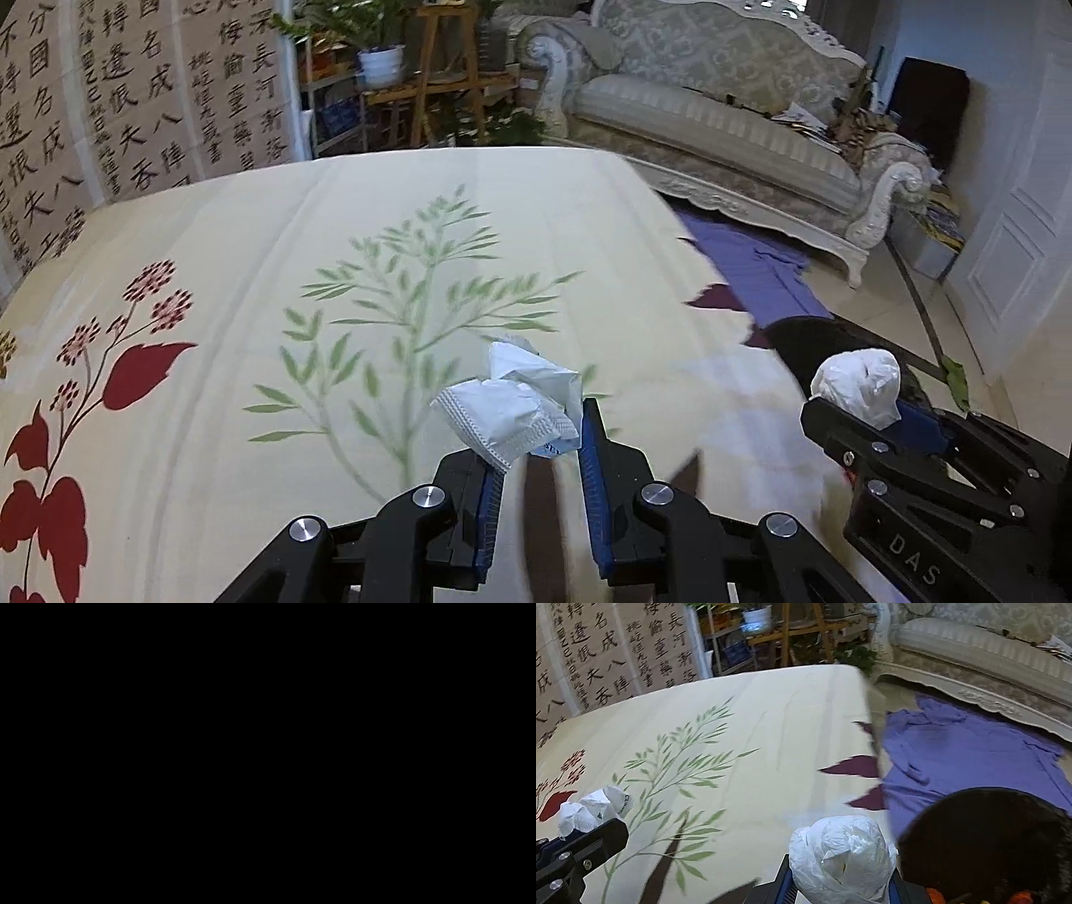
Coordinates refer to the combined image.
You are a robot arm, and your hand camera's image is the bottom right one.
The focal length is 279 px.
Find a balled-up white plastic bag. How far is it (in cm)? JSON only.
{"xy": [843, 864], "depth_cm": 9.5}
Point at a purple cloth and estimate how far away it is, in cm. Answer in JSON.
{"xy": [964, 747], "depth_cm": 126.1}
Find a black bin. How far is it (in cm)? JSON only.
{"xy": [1018, 846], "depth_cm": 31.5}
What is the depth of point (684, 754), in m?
0.265
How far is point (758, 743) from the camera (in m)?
0.267
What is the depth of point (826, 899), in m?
0.100
